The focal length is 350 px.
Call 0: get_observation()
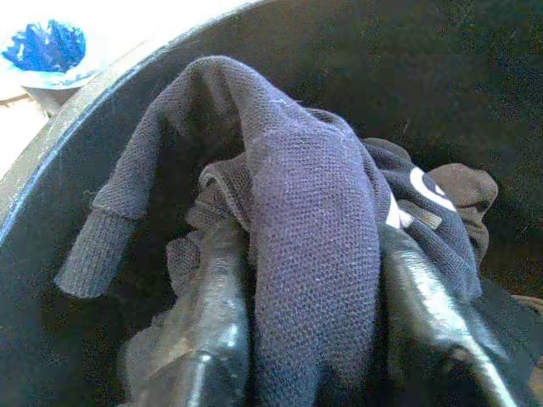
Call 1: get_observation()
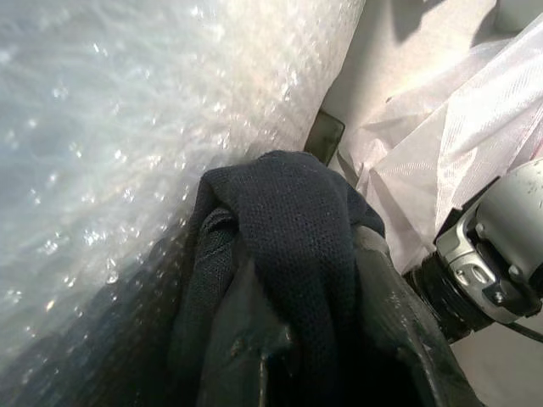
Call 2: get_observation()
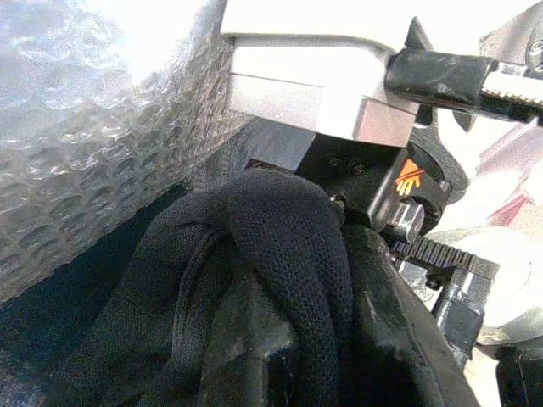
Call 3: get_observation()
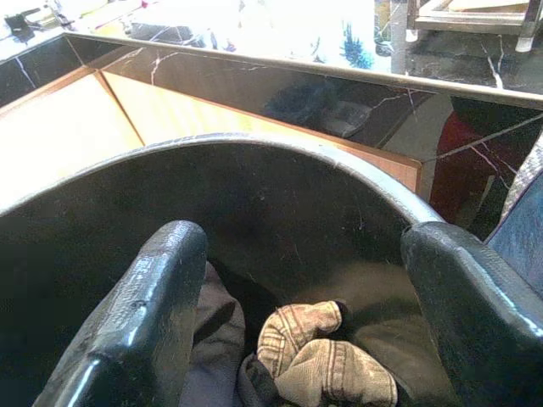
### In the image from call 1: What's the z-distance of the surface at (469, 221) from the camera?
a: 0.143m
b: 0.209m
b

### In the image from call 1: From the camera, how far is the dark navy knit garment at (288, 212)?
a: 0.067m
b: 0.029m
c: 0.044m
a

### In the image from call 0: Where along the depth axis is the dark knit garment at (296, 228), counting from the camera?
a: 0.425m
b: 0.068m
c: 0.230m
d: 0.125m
b

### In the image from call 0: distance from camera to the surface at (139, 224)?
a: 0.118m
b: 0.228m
a

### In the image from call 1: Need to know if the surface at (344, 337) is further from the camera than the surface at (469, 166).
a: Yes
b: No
b

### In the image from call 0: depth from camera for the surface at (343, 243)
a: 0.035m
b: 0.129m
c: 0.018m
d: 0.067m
d

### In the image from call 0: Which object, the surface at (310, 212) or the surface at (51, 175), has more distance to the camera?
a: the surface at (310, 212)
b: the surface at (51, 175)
b

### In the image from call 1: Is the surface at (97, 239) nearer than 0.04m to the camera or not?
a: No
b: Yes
a

